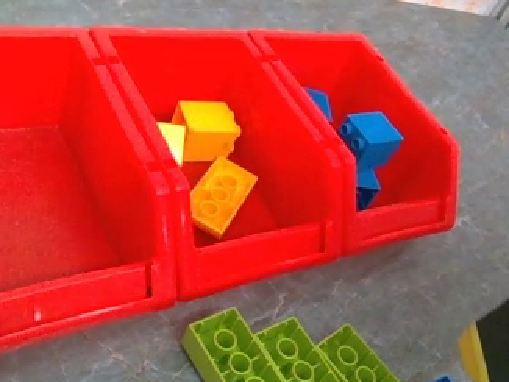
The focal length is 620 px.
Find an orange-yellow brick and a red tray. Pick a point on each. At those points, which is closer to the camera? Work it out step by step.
Orange-yellow brick: pixel (227, 183), depth: about 42.7 cm
Red tray: pixel (36, 214), depth: about 37.1 cm
Depths: 37.1 < 42.7
Answer: red tray
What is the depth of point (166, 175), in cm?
32.9
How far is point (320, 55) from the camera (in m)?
0.511
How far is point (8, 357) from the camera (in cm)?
31.1
